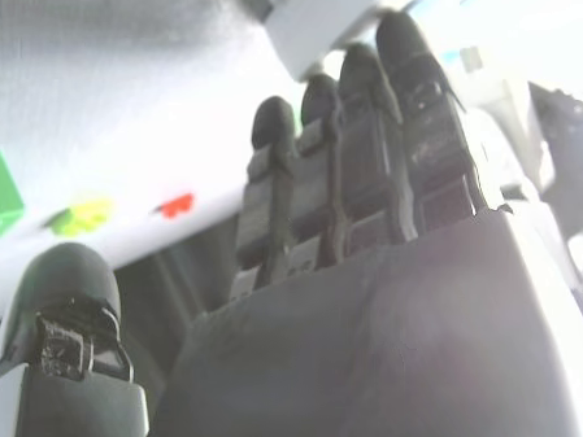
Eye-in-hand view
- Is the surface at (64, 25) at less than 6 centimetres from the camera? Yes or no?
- no
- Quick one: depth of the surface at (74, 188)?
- 26.0 centimetres
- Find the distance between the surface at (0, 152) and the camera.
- 17.4 centimetres
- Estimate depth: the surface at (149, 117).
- 21.8 centimetres
